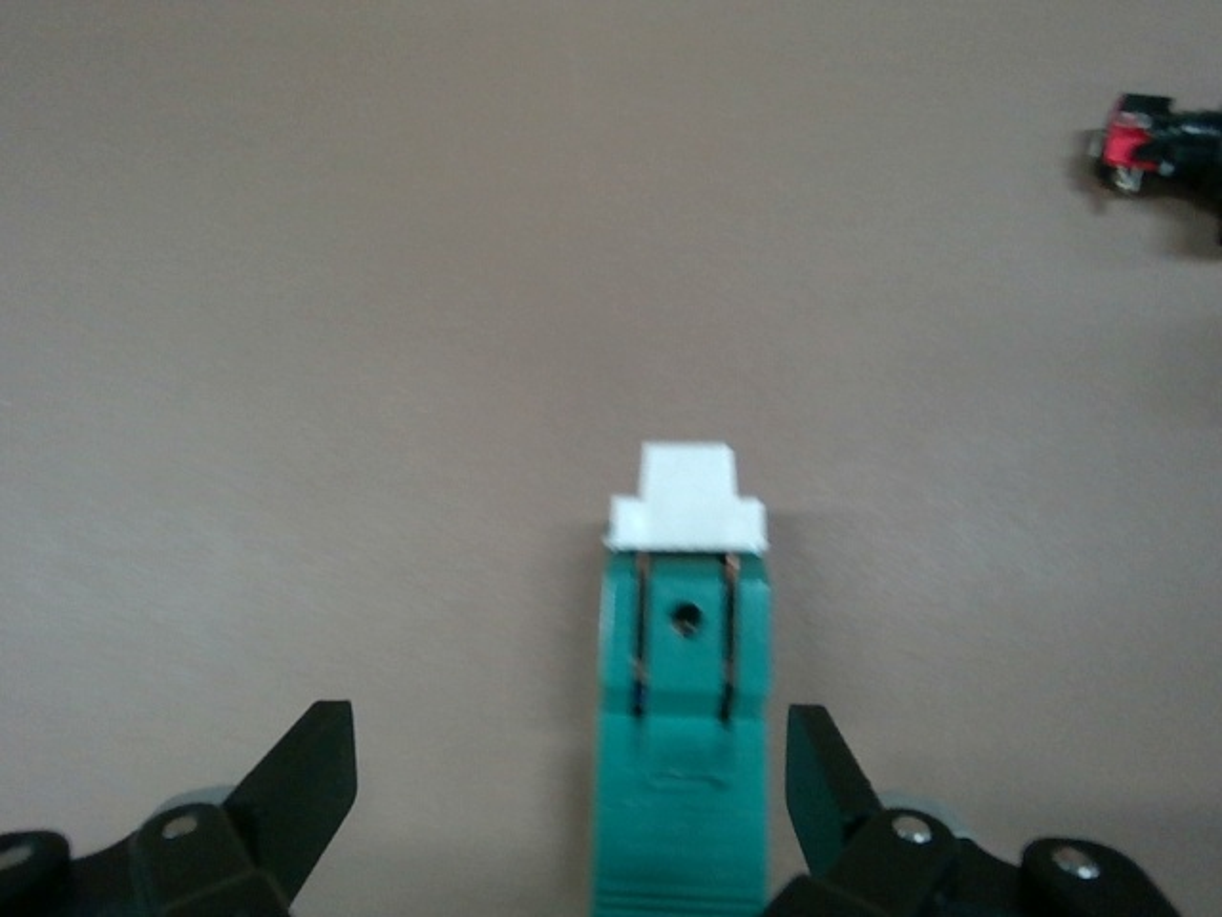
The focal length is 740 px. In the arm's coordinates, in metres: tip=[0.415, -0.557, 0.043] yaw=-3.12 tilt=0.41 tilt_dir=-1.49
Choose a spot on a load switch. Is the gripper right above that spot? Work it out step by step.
Load switch: pixel (684, 767)
Spot straight below the gripper: (589, 738)
Gap right in the image ≈ 0.026 m
Gap up in the image ≈ -0.006 m
Image right, in the arm's axes = (cos(yaw), sin(yaw)) = (cos(-3.12), sin(-3.12)) = (-1.000, -0.022)
Image up, in the arm's axes = (-sin(yaw), cos(yaw)) = (0.022, -1.000)
Move = gap right * image right + gap up * image up = 0.026 * (-1.000, -0.022) + (-0.006) * (0.022, -1.000) = (-0.026, 0.005) m
New position = tip + move = (0.415, -0.557) + (-0.026, 0.005) = (0.389, -0.552) m
Distance to move = sqrt((-0.026)^2 + 0.005^2) = 0.026 m
Lined up (within 0.02 m)? 0.026 >= 0.02, so no
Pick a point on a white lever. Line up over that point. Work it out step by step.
White lever: pixel (688, 503)
Spot straight below the gripper: (589, 738)
Gap right in the image ≈ 0.029 m
Gap up in the image ≈ 0.057 m
Image right, in the arm's axes = (cos(yaw), sin(yaw)) = (cos(-3.12), sin(-3.12)) = (-1.000, -0.022)
Image up, in the arm's axes = (-sin(yaw), cos(yaw)) = (0.022, -1.000)
Move = gap right * image right + gap up * image up = 0.029 * (-1.000, -0.022) + 0.057 * (0.022, -1.000) = (-0.028, -0.058) m
New position = tip + move = (0.415, -0.557) + (-0.028, -0.058) = (0.387, -0.615) m
Distance to move = sqrt((-0.028)^2 + (-0.058)^2) = 0.064 m
Lined up before the move (within 0.02 m)? 0.064 >= 0.02, so no
